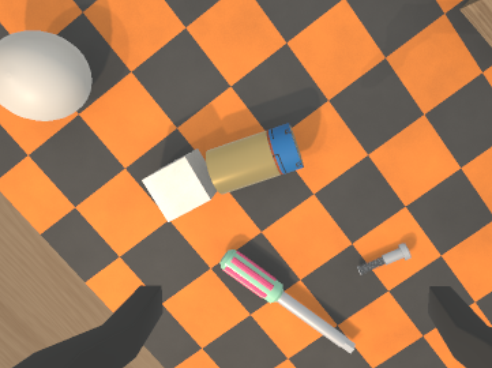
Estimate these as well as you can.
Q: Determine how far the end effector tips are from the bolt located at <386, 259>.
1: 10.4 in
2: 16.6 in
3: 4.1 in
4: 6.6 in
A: 4
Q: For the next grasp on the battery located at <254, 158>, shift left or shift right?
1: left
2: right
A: 1
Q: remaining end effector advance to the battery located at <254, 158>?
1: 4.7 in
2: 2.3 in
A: 1
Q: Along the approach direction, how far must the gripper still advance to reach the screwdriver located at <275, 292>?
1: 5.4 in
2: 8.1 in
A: 1
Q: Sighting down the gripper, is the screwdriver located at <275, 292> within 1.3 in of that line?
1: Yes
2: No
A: 2
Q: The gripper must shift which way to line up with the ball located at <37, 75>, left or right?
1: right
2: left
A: 2
